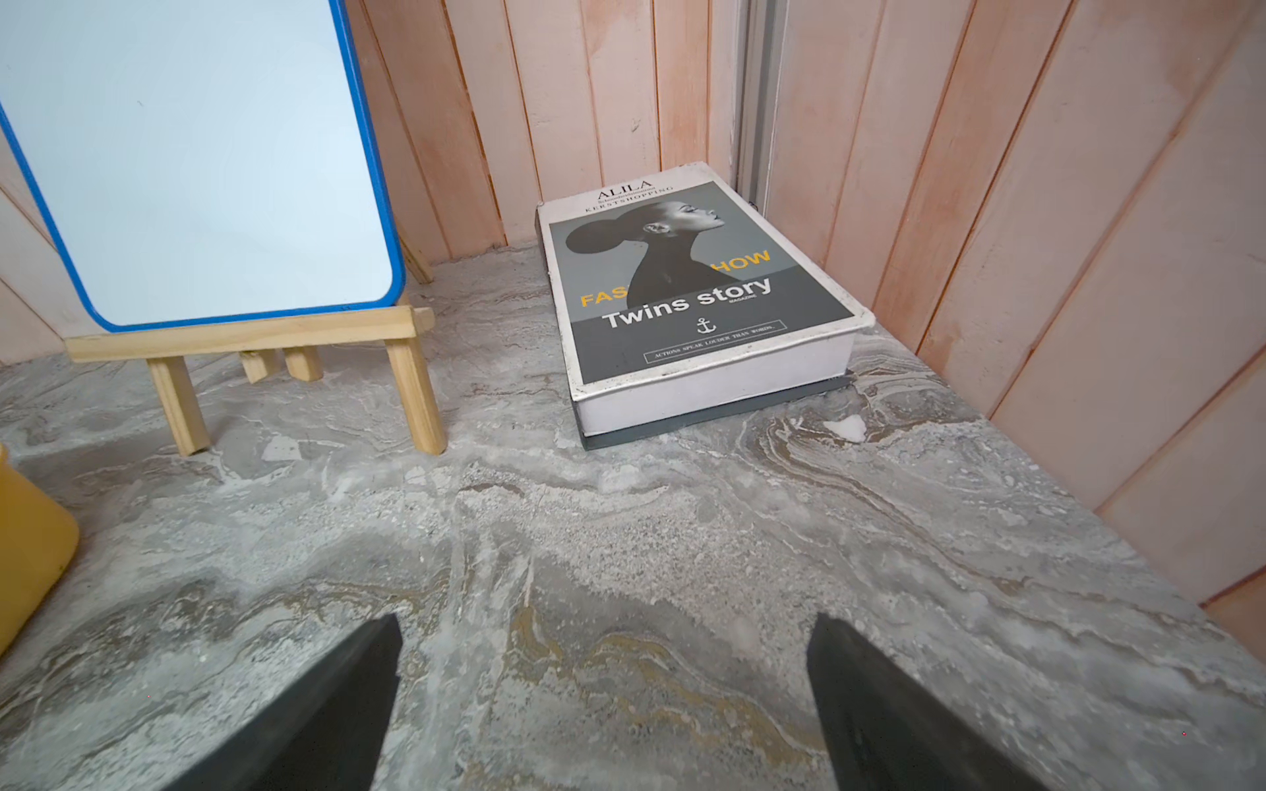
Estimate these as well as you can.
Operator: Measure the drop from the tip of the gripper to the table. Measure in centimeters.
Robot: 10.4
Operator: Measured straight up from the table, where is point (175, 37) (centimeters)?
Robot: 20.1
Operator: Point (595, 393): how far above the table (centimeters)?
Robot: 4.2
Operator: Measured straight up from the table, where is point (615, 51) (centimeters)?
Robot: 13.1
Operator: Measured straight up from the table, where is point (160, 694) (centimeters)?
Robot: 0.0
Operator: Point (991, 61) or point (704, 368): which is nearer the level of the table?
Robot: point (704, 368)
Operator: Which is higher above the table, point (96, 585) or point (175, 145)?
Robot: point (175, 145)
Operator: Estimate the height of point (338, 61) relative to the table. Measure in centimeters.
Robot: 18.3
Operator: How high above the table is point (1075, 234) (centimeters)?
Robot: 7.0
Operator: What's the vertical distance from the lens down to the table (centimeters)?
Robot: 20.5
